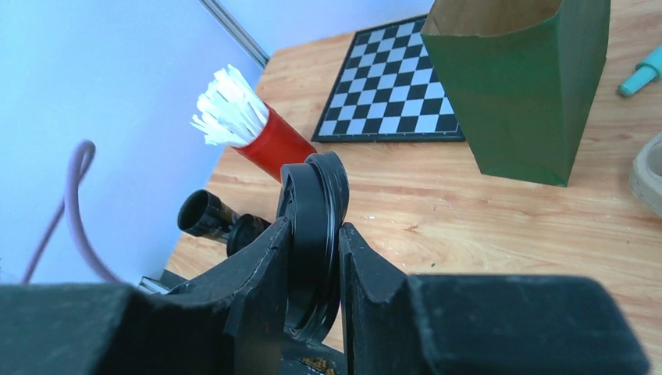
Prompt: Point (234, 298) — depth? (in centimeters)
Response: 6.6

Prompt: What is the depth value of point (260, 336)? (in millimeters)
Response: 87

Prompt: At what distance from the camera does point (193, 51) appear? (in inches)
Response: 35.6

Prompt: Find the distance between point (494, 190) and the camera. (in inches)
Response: 18.8

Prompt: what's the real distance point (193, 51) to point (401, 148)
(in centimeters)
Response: 65.3

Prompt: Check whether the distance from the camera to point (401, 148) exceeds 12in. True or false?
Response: True

